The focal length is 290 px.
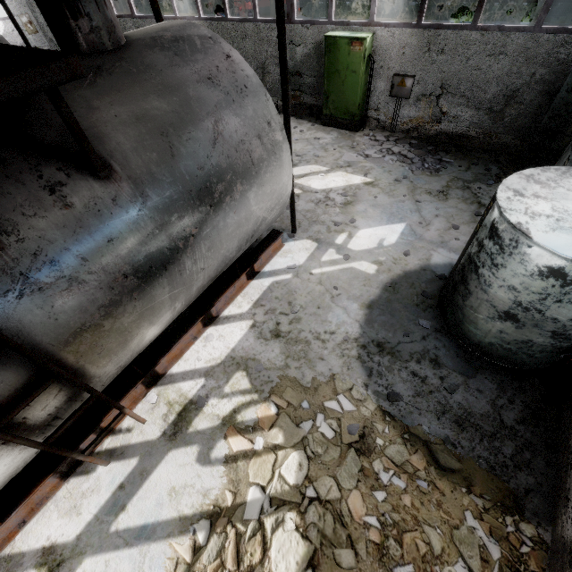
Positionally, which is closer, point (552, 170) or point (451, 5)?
point (552, 170)

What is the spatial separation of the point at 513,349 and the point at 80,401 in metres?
5.65

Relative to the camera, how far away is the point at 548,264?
121 inches

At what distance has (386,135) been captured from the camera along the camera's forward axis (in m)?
9.41

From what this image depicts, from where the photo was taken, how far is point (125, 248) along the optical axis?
2.94 metres

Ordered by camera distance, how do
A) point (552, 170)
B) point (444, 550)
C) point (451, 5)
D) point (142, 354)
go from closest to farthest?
point (444, 550) → point (552, 170) → point (142, 354) → point (451, 5)

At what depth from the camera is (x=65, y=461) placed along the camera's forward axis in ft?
12.4

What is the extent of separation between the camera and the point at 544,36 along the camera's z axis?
253 inches

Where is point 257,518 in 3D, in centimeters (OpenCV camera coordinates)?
(-30, 251, 309)

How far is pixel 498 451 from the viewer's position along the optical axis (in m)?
3.70

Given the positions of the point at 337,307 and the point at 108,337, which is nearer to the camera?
the point at 108,337

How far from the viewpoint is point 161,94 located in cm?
325

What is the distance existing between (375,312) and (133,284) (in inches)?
153

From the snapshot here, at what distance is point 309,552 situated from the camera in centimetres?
265

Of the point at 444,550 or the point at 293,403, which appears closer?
the point at 444,550

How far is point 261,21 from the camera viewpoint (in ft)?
31.3

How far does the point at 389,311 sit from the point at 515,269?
6.79ft

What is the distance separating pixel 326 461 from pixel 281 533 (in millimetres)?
877

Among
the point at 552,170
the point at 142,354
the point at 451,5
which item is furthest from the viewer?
the point at 451,5

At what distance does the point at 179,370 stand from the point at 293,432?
212cm

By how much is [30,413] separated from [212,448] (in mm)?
2146

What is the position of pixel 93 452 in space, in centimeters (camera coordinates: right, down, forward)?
(-271, 235, 403)

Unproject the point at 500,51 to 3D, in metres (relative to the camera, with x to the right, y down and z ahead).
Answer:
(5.22, -5.72, 6.97)
